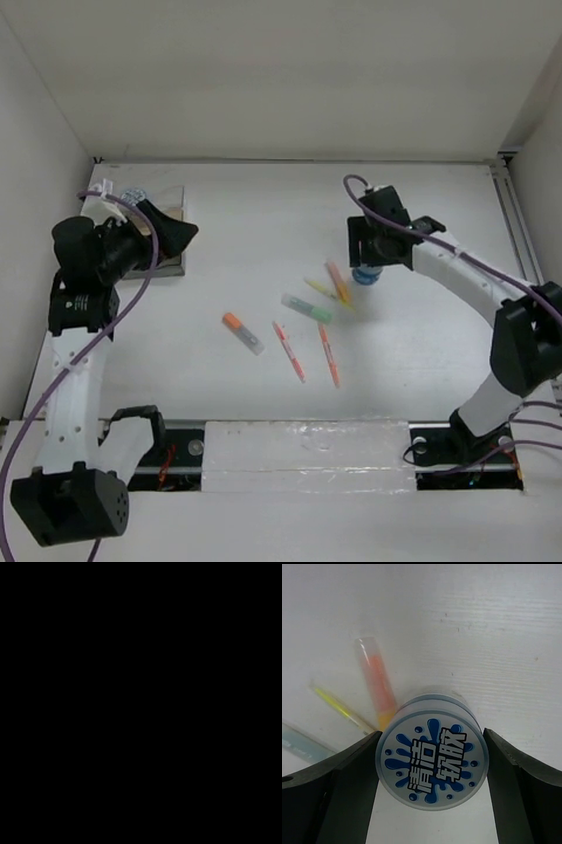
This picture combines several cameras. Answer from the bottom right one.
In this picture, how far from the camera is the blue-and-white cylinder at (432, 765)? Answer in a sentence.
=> The blue-and-white cylinder at (432, 765) has a depth from the camera of 129 millimetres.
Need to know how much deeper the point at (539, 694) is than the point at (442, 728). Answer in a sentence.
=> The depth gap between the point at (442, 728) and the farther point at (539, 694) is 110 millimetres.
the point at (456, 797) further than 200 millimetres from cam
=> No.
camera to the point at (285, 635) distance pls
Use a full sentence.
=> The distance between the camera and the point at (285, 635) comes out to 243 millimetres.
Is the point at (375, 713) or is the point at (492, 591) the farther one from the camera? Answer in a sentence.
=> When the point at (375, 713) and the point at (492, 591) are compared by camera distance, the farther is the point at (375, 713).
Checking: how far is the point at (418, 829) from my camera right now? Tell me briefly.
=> The camera depth at the point at (418, 829) is 284 millimetres.
